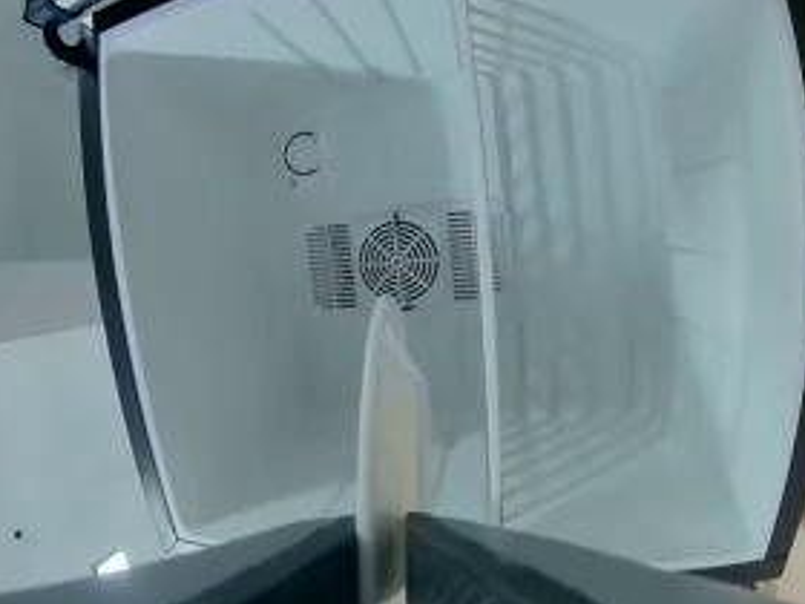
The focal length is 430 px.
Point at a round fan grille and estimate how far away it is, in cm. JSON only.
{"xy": [392, 263], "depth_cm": 42.1}
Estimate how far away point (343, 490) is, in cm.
33.7
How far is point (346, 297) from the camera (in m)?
0.45
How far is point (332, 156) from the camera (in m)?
0.42
